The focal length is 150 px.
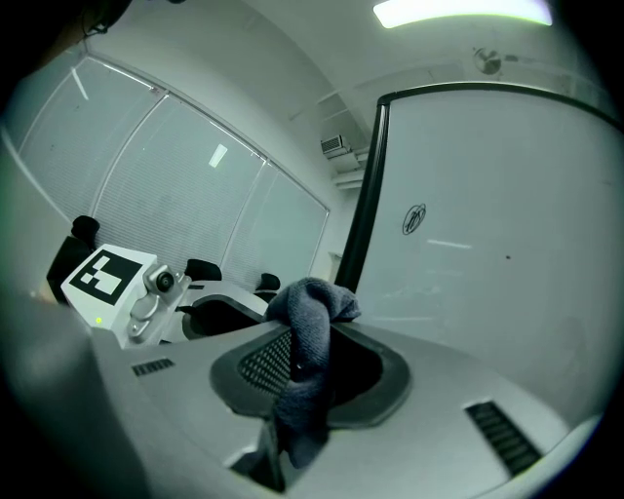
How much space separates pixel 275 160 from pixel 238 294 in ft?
5.541

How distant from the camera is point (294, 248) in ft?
6.106

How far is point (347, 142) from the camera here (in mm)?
1814

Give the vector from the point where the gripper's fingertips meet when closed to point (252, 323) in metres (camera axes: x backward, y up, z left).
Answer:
(-0.010, -0.014, 0.046)

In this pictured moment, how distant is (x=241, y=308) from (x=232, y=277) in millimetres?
1428

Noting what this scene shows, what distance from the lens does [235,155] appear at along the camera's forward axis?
3.818 ft

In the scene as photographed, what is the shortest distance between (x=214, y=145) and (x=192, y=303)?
1.512 m

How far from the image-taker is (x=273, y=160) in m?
1.436

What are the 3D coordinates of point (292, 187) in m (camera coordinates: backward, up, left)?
(-1.692, 0.723, 0.244)

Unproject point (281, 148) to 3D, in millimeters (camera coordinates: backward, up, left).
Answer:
(-1475, 1126, 352)

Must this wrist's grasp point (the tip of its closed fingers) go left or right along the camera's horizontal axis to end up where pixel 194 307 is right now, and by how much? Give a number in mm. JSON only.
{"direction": "left", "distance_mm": 95}

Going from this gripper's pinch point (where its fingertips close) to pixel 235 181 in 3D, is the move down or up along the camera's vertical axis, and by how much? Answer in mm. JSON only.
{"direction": "up", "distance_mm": 670}

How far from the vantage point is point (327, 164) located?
2027 mm

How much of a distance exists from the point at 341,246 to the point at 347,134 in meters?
1.833

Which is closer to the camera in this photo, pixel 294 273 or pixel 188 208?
pixel 188 208

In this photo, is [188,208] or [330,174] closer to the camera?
[188,208]

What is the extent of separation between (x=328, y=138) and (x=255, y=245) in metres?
1.841

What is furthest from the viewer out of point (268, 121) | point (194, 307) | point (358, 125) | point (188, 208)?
point (358, 125)

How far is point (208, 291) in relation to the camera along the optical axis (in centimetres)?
12.1

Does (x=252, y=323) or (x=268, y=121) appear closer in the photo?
(x=252, y=323)

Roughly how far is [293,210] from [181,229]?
1.198m

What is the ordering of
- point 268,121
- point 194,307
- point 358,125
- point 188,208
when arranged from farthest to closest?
point 358,125, point 268,121, point 188,208, point 194,307

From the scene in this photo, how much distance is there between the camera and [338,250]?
7.686ft

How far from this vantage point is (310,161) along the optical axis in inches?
71.02

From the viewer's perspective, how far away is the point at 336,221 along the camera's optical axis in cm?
237.7

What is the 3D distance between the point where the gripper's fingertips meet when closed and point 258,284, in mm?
1595

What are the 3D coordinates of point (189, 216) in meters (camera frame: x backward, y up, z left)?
(-0.993, 0.253, 1.004)
